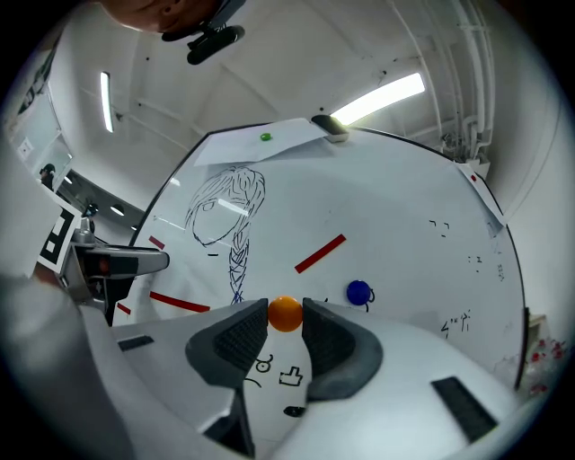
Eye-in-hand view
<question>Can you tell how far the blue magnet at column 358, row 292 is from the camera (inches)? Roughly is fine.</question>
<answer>The blue magnet at column 358, row 292 appears at a camera distance of 5 in.</answer>
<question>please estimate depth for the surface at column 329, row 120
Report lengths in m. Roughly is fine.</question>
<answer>In this image, the depth of the surface at column 329, row 120 is roughly 0.29 m.</answer>
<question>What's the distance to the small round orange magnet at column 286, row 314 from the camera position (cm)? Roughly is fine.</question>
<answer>From the lens, the small round orange magnet at column 286, row 314 is about 10 cm away.</answer>
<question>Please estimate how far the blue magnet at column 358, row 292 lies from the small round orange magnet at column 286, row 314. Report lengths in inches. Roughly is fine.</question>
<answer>A straight line from the blue magnet at column 358, row 292 to the small round orange magnet at column 286, row 314 would be 4 in long.</answer>
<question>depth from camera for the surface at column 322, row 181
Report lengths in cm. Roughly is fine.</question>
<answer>Seen from the camera, the surface at column 322, row 181 lies at a depth of 23 cm.</answer>
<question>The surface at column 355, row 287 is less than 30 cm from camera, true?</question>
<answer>yep</answer>
